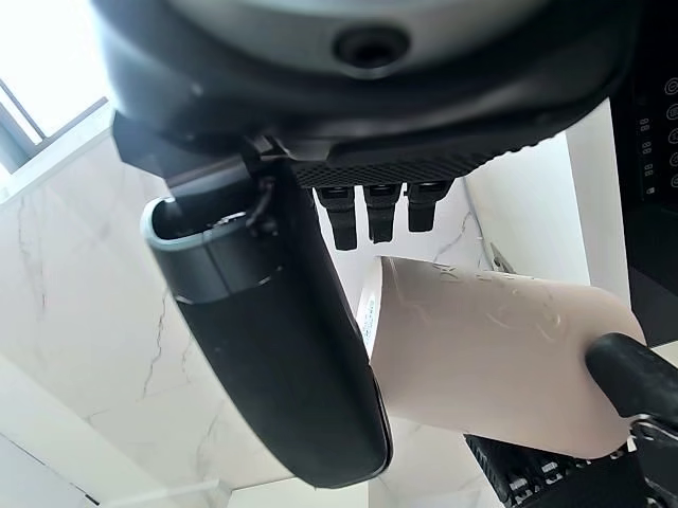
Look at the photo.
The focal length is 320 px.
[request] Does pixel (110, 71) appear deeper in the image than pixel (439, 184)?
[reply] no
[request] From where this photo was taken, how far away is pixel (572, 363), in millimetres? No need to be exact. Tell me briefly.
[reply] I'd say 131 millimetres.
[request] What's the 3D distance pixel (369, 413) to pixel (552, 170), in millimetres? No need to be exact. Tell me briefly.
[reply] Looks like 344 millimetres.
[request] I need to know: is pixel (241, 186) over 40 millimetres from the camera?
[reply] yes
[request] Pixel (369, 413) — depth, in millimetres? No need to be exact. Tell me briefly.
[reply] Estimated at 87 millimetres.
[request] Which is farther away in this picture, pixel (397, 278) or pixel (552, 170)? Tell me briefly.
[reply] Pixel (552, 170), I'd say.
[request] I'd like to know the distance between pixel (397, 278) and pixel (439, 184). I need it in millimetres. No need to be exact. Tell me briefly.
[reply] 40 millimetres
[request] how far pixel (110, 71) from pixel (241, 186)
I need it in millimetres. No need to be exact. Tell me briefly.
[reply] The distance is about 24 millimetres.
